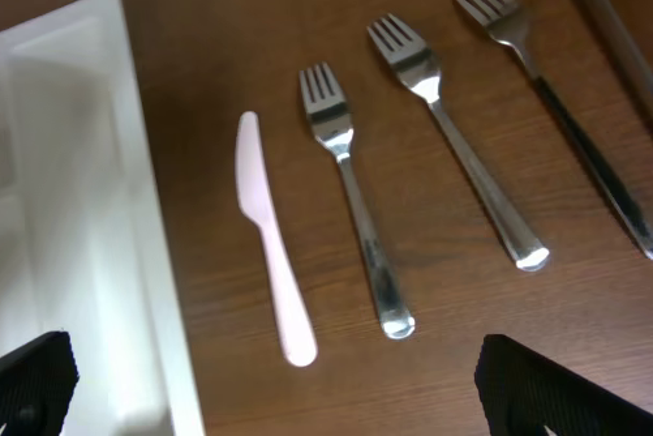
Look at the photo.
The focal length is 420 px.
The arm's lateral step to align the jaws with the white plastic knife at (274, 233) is 1mm right.
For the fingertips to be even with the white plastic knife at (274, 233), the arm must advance 180mm.
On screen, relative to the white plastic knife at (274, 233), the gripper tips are lower.
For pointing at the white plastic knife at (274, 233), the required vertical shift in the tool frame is down.
